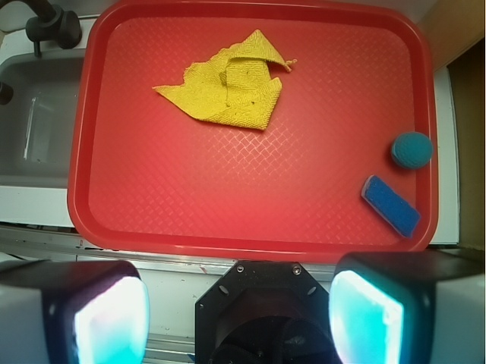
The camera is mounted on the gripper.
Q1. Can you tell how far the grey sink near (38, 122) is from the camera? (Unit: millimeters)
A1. 304 mm.

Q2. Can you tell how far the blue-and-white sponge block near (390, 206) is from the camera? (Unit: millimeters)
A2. 259 mm.

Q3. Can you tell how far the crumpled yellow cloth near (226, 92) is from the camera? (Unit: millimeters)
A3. 284 mm.

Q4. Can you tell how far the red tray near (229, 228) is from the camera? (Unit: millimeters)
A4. 277 mm.

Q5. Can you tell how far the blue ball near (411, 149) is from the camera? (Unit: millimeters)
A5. 250 mm.

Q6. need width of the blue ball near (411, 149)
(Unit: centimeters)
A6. It measures about 4.2 cm.

